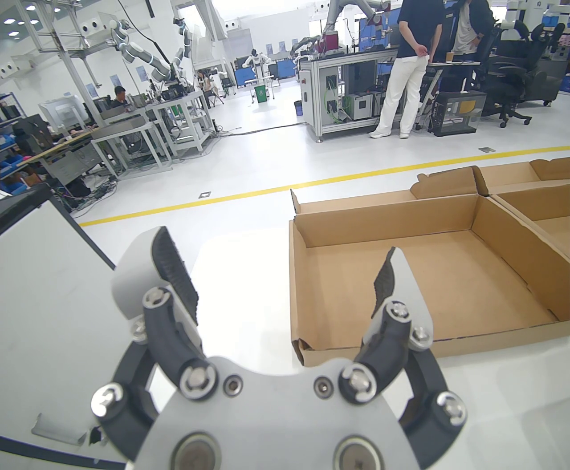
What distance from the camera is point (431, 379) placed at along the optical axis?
0.07 metres

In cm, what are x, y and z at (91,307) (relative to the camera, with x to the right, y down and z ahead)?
(-40.4, 15.0, 43.8)

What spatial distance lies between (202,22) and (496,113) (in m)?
6.44

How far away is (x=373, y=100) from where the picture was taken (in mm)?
2582

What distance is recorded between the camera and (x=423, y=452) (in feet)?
0.17

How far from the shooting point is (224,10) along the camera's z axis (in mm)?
4857

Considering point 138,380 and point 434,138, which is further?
point 434,138

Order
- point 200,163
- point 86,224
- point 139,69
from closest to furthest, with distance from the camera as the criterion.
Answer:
1. point 86,224
2. point 200,163
3. point 139,69

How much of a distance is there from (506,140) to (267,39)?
5.64m

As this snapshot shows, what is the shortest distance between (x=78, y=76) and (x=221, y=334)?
4.62m

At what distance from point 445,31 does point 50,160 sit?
4981mm

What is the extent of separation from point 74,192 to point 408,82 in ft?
14.93

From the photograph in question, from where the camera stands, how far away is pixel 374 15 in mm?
2229

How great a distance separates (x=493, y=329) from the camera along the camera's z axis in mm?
233

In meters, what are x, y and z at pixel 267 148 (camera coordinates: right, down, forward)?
(-0.145, -1.277, 3.014)

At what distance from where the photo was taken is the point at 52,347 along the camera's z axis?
34.0 centimetres

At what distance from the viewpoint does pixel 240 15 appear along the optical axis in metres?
4.87

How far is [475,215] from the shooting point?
34.2 cm

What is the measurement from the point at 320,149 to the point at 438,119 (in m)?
1.45

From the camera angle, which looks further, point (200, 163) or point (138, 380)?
point (200, 163)

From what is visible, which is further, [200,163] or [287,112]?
[287,112]

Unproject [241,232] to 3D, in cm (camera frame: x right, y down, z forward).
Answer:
(-8.1, -1.1, 47.6)

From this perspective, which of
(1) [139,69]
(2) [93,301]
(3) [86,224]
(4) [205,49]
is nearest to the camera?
(2) [93,301]
